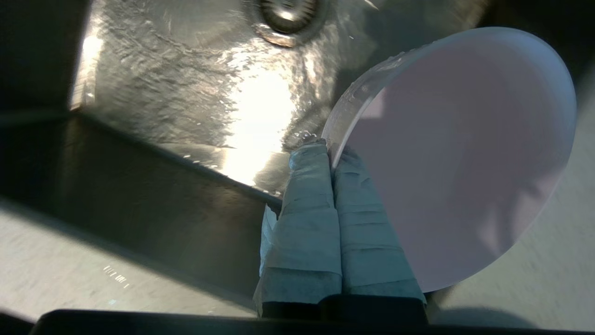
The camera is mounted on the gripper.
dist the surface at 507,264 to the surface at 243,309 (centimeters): 23.3
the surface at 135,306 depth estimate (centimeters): 27.8
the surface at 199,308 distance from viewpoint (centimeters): 27.7
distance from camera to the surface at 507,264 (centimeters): 25.1
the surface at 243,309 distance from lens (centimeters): 27.1
